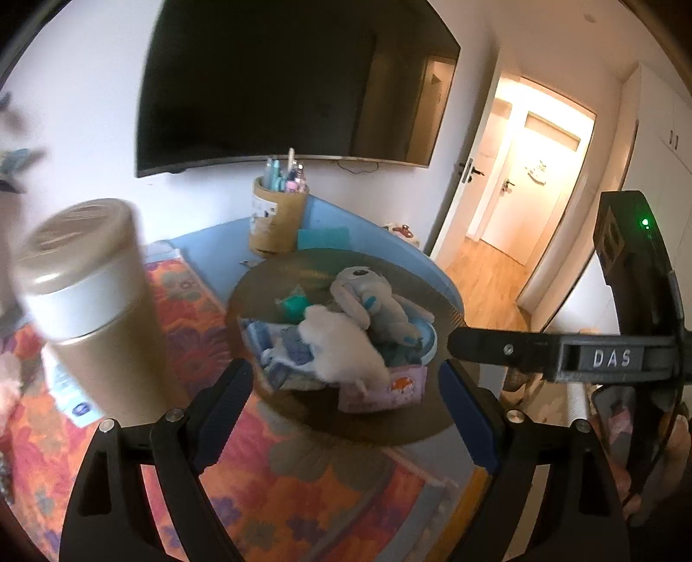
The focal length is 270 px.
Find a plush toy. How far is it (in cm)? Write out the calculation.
Pixel: (363, 295)
Opposite edges: (336, 276), (419, 339)
Apparent span = √((419 − 336)² + (339 − 276)²) = 104 px
Physical span ≈ 11.8 cm
Depth = focal length × physical span ÷ apparent span = 270 × 11.8 ÷ 104 = 30.6 cm
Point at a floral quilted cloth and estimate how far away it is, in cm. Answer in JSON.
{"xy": [292, 492], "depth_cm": 16.9}
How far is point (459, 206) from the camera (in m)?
1.525
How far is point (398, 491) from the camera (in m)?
0.183
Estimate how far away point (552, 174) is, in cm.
230.5
